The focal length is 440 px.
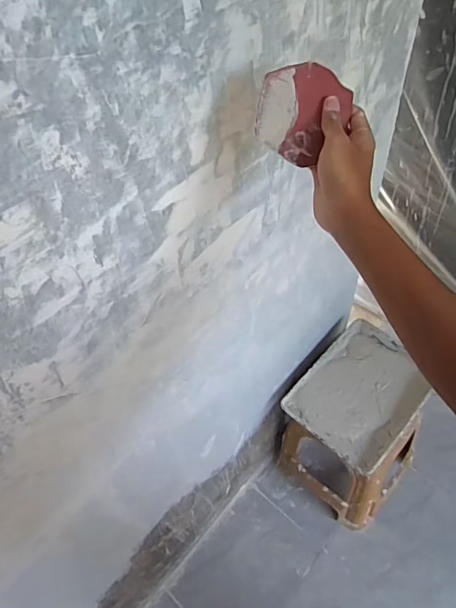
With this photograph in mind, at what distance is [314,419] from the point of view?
1.121 metres

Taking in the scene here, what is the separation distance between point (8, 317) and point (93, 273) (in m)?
0.094

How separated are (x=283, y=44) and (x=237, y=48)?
0.262 ft

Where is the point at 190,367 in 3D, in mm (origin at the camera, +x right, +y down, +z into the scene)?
(-62, 107, 743)

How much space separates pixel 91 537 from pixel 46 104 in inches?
29.36

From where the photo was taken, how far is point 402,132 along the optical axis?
3.358 feet

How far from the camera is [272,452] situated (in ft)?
4.929

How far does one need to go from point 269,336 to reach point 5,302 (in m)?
0.607

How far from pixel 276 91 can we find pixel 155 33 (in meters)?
0.127

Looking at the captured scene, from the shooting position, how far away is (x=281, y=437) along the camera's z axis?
145.0 centimetres

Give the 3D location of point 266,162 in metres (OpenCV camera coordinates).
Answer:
(0.053, -0.194, 0.602)

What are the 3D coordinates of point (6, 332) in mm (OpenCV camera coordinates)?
(-212, 27, 430)

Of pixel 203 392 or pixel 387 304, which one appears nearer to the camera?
pixel 387 304

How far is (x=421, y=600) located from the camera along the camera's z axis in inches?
49.40

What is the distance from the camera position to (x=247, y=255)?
692 mm

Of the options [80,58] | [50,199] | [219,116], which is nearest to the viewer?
[80,58]

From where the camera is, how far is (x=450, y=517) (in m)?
1.342

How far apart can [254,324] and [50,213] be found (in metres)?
0.507

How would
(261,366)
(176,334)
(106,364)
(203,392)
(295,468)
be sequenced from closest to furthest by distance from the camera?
(106,364) < (176,334) < (203,392) < (261,366) < (295,468)

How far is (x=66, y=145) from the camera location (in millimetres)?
376

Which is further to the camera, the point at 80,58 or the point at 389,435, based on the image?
the point at 389,435

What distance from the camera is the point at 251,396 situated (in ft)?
3.524

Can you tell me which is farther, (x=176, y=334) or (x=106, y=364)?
(x=176, y=334)
